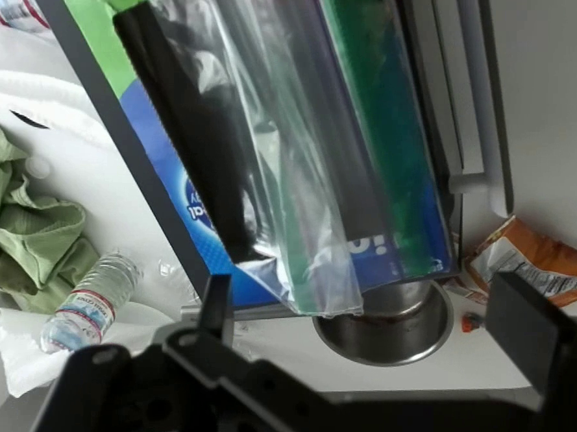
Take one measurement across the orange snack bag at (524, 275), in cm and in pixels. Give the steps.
True span ≈ 11.7 cm
Endpoints: (476, 249), (576, 303)
Apparent span = √((576 − 476)² + (303 − 249)²) = 114 px
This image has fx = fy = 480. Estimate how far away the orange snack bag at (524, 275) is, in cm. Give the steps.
Depth = focal length × true span ÷ apparent span = 480 × 11.7 ÷ 114 = 49.3 cm
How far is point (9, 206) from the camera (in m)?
0.59
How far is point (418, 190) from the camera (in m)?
0.21
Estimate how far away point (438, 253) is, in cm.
23.0
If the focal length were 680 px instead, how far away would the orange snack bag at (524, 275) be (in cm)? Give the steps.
Depth = focal length × true span ÷ apparent span = 680 × 11.7 ÷ 114 = 69.8 cm
